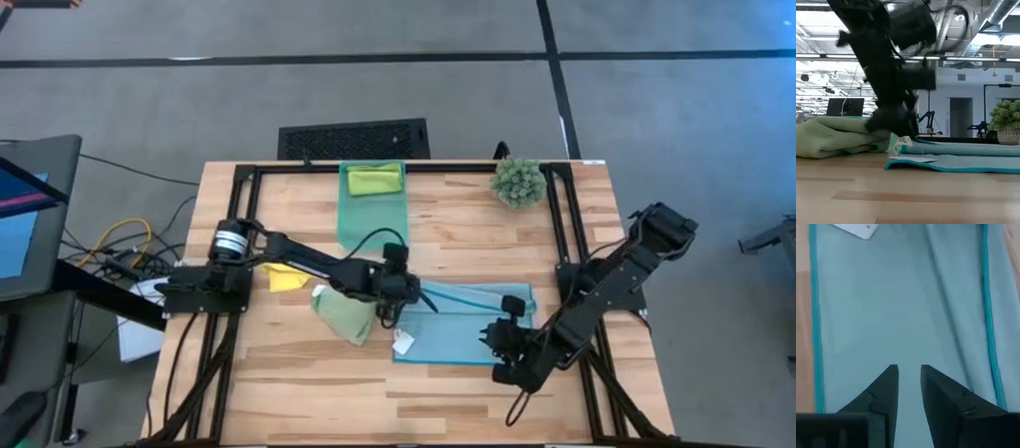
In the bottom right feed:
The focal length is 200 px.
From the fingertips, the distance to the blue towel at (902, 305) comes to 9.6 centimetres.
